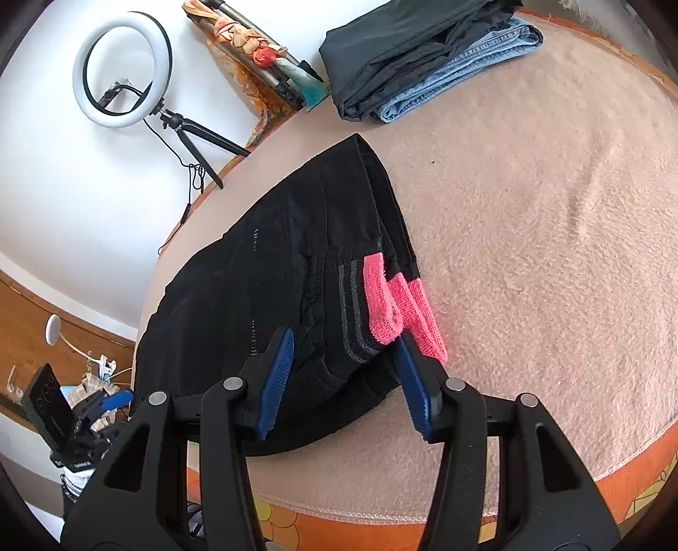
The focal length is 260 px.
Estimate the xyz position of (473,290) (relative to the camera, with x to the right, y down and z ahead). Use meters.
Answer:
(0.068, 0.013, 0.119)

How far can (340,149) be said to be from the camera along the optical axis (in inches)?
7.63

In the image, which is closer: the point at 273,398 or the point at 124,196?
the point at 273,398

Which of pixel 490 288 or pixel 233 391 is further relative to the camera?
pixel 490 288

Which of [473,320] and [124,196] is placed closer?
[473,320]

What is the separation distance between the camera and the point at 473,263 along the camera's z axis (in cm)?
12.6

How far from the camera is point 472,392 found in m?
0.07

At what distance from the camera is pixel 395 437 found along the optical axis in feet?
0.35

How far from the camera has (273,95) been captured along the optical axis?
1.326ft

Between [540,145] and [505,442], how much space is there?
0.17m

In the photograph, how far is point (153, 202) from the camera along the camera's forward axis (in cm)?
53.8

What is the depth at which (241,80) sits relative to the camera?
358 millimetres

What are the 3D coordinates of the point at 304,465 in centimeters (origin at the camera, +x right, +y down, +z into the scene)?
(-2.2, 12.4, 12.6)

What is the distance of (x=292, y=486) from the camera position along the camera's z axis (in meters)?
0.12

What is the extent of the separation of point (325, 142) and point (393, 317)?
237 mm

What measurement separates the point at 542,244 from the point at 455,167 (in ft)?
0.27

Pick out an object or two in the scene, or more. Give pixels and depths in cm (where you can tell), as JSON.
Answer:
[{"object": "waistband", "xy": [381, 301]}, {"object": "bed", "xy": [551, 211], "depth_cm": 10.6}]

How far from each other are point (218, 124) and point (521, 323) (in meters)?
0.58
